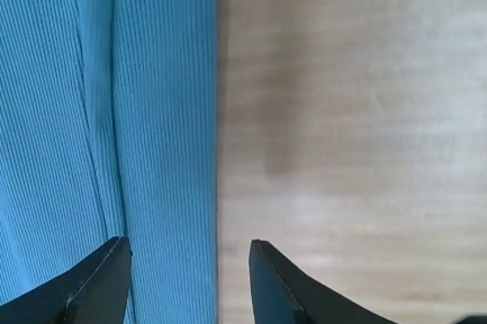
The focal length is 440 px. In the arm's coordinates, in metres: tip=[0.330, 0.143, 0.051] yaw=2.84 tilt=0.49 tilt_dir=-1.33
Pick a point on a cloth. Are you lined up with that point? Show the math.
Cloth: at (44, 53)
Going straight down, the gripper lands at: (211, 200)
Error right in the picture ≈ -0.067 m
Error up in the picture ≈ 0.056 m
Picture right, in the arm's axes = (cos(yaw), sin(yaw)) = (cos(2.84), sin(2.84)) = (-0.955, 0.297)
Picture up, in the arm's axes = (-sin(yaw), cos(yaw)) = (-0.297, -0.955)
Move = error right * picture right + error up * picture up = -0.067 * (-0.955, 0.297) + 0.056 * (-0.297, -0.955) = (0.047, -0.073) m
Goal = tip + move = (0.330, 0.143) + (0.047, -0.073) = (0.377, 0.070) m
Length of the move = sqrt(0.047^2 + (-0.073)^2) = 0.087 m
Lined up (within 0.02 m)? 0.087 >= 0.02, so no
